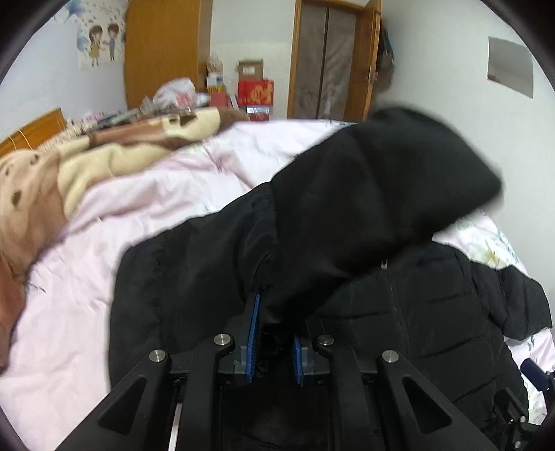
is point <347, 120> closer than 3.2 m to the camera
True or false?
True
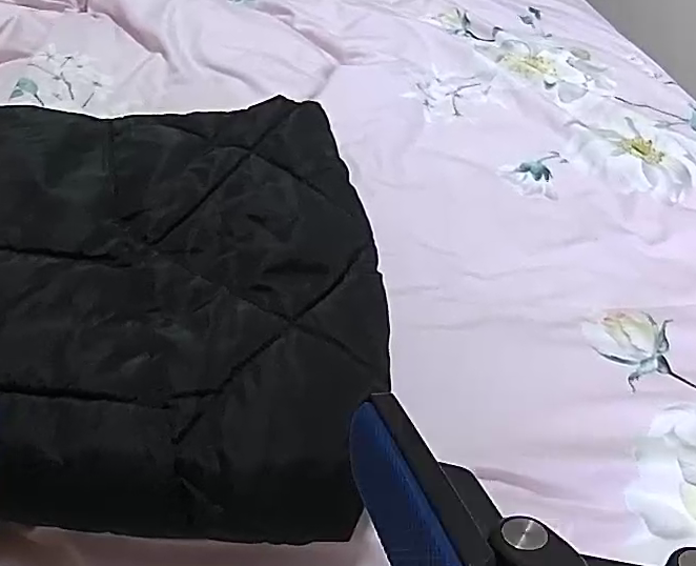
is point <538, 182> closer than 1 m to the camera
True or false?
True
